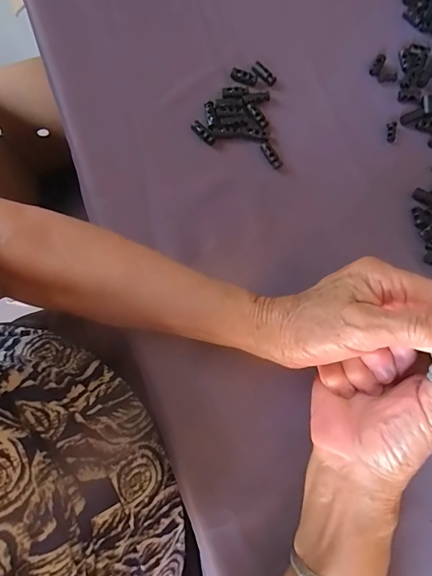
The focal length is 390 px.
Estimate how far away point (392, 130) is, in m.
0.34
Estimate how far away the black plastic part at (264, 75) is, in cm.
35.4
